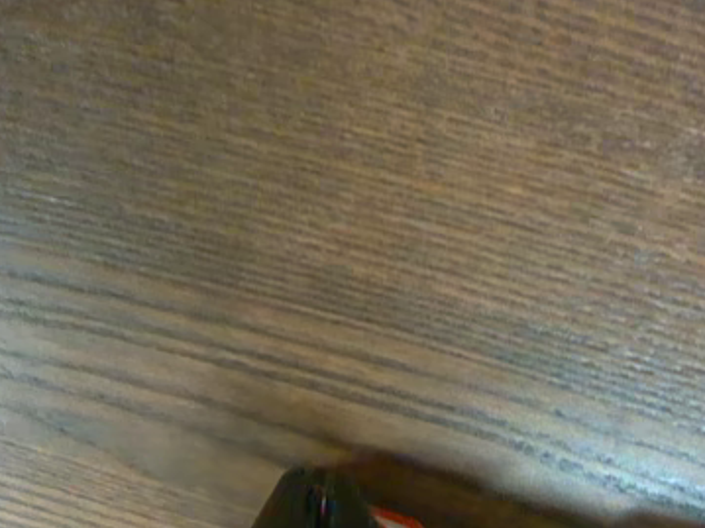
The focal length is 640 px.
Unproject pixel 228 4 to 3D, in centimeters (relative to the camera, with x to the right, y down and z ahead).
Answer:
(-2.4, -4.9, 11.9)

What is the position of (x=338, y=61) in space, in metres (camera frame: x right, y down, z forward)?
(-0.003, -0.038, 0.121)

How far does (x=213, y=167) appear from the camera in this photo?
124 mm

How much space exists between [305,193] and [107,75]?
0.045m

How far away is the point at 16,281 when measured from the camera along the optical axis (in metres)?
0.126

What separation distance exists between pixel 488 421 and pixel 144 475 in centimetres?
7.3

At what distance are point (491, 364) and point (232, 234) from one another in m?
0.058

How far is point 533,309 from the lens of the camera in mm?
129

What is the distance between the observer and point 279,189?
0.124m

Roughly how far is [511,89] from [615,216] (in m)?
0.032

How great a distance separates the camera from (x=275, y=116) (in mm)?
122

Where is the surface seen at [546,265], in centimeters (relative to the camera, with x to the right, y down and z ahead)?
(3.8, 0.0, 12.8)

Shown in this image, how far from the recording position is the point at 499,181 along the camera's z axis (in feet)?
0.411

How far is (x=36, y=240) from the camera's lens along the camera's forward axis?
125mm

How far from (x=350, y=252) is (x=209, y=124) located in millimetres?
37

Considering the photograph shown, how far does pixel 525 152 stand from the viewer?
124 mm

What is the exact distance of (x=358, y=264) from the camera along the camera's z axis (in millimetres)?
127

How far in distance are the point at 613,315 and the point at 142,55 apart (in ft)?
0.345
